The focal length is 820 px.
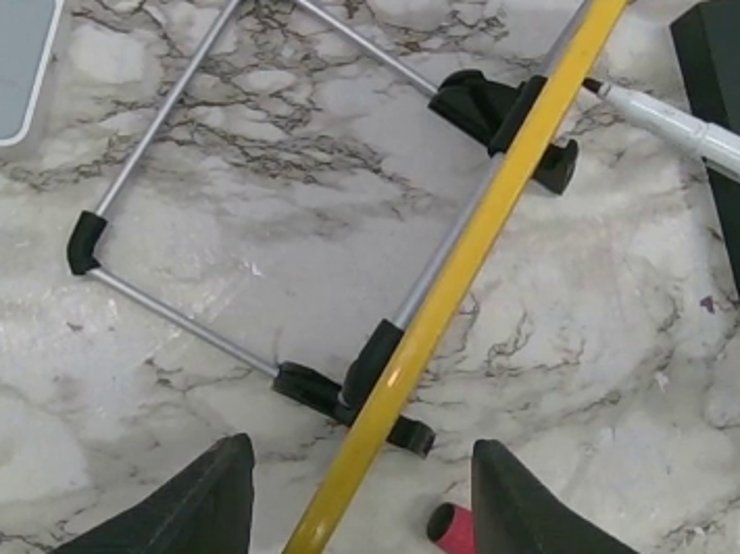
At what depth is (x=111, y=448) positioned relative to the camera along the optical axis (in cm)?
33.6

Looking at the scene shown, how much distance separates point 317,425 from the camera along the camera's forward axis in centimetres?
35.2

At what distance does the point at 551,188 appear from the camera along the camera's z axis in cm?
38.6

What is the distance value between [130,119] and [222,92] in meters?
0.041

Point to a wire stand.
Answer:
(159, 126)

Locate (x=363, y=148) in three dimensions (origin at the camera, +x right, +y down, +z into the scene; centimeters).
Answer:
(-0.3, -5.7, 37.4)

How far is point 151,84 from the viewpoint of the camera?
35.9cm

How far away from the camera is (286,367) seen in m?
0.347

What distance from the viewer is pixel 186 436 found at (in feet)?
1.122

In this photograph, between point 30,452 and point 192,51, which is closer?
point 30,452

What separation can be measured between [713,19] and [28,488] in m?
0.369

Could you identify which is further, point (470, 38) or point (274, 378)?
point (470, 38)

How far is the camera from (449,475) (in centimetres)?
36.2

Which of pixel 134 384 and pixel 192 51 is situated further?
pixel 192 51

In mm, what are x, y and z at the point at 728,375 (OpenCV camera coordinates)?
(178, 49, 395)

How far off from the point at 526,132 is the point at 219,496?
0.271 ft

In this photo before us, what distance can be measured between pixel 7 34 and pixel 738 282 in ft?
1.136

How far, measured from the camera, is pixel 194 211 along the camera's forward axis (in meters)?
0.356
